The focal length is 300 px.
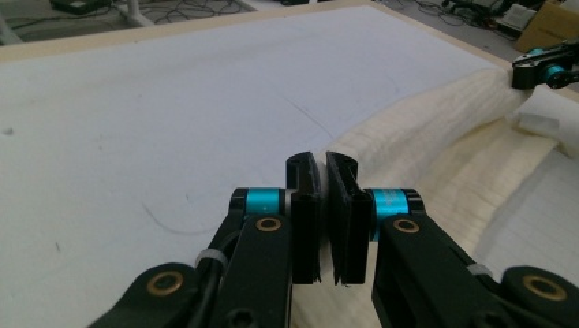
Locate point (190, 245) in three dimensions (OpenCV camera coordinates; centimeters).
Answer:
(-5.1, 4.3, 15.4)

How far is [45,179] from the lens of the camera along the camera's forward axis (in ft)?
0.552

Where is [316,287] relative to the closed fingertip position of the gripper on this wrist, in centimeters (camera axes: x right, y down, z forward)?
(0.3, 5.6, 3.7)

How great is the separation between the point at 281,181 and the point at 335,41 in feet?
0.823

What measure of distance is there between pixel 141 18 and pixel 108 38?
158.9cm

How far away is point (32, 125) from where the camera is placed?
0.642 feet

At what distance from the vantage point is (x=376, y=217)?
0.257 ft

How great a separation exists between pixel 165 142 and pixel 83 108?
0.071m

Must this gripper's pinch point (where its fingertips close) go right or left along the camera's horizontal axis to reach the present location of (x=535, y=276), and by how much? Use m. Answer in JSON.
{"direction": "right", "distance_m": 0.036}

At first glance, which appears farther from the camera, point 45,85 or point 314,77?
point 314,77

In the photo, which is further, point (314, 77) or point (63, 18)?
point (63, 18)

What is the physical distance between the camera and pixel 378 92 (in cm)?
30.0

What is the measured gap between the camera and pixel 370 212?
0.250 feet

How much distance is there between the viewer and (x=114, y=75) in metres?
0.248

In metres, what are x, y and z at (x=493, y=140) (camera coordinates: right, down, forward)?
(0.190, -0.021, 0.272)

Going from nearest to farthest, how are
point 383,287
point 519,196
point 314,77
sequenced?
1. point 383,287
2. point 519,196
3. point 314,77

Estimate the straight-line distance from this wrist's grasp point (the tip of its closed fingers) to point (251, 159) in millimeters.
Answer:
100

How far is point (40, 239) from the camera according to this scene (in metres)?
0.144

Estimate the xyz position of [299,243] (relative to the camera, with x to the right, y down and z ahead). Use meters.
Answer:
(0.003, 0.021, 0.078)

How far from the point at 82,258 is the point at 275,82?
20.4cm

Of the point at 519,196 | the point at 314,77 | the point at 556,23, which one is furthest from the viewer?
the point at 556,23

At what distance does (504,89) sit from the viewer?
24.6cm

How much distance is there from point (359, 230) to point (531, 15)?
11.483ft

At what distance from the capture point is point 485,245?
0.610ft

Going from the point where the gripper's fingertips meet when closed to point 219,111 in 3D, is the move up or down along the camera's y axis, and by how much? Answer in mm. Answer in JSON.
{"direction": "up", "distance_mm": 48}

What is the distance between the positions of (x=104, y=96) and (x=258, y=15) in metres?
0.253

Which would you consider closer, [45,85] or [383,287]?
[383,287]
